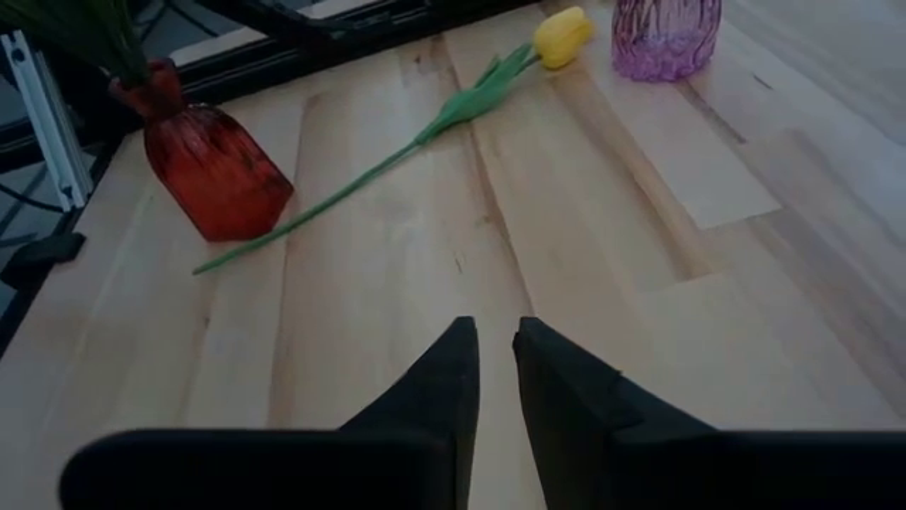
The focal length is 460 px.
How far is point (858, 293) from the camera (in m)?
0.19
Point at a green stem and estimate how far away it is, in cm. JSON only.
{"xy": [398, 156], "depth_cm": 32.6}
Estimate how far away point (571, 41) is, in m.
0.34
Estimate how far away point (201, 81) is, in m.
0.46
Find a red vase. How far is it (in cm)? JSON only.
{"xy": [221, 177], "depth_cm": 28.0}
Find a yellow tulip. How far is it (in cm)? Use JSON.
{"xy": [564, 33], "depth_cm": 33.2}
